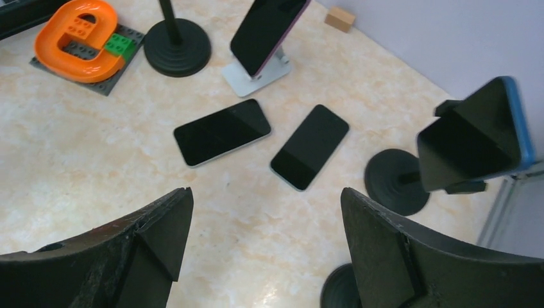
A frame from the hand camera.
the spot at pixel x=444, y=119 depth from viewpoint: 27 cm
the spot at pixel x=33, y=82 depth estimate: 43 cm
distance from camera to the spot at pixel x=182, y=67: 46 cm
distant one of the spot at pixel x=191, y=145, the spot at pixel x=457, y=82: The spot at pixel x=457, y=82
